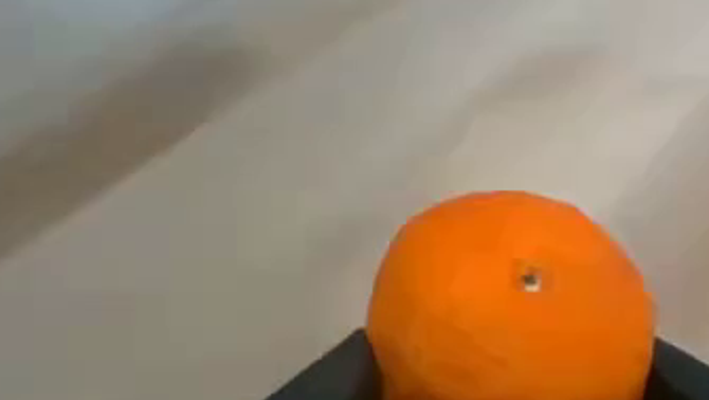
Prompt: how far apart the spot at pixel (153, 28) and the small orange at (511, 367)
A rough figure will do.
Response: 0.16 m

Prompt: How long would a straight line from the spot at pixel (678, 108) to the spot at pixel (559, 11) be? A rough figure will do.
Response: 0.05 m

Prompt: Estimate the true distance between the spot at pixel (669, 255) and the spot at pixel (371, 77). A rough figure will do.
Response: 0.09 m

